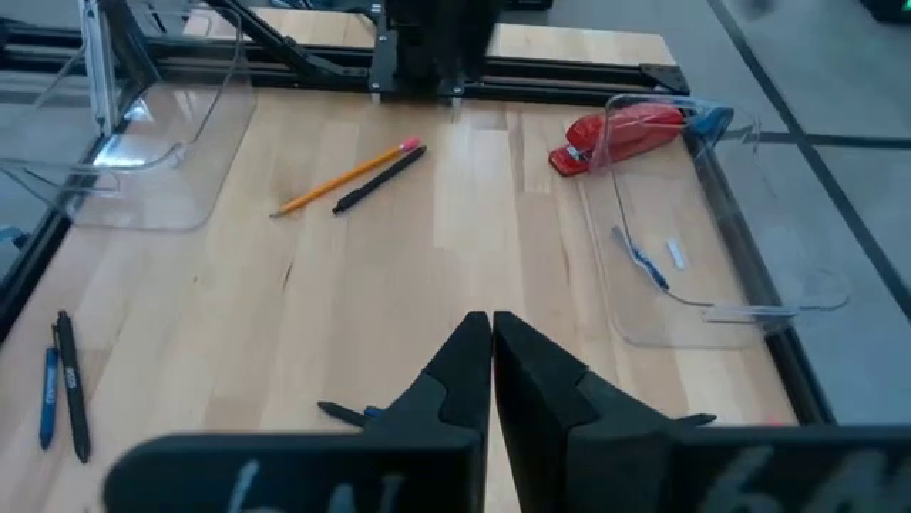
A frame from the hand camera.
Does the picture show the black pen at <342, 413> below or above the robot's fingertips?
below

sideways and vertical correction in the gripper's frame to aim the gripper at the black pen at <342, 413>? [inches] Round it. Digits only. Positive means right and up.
(-4, -8)

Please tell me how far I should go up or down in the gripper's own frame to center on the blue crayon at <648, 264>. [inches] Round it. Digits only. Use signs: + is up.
-5

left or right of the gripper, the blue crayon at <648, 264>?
right

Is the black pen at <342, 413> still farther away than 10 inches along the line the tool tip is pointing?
no

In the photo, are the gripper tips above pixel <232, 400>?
yes

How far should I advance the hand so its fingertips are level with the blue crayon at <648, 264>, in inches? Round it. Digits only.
14

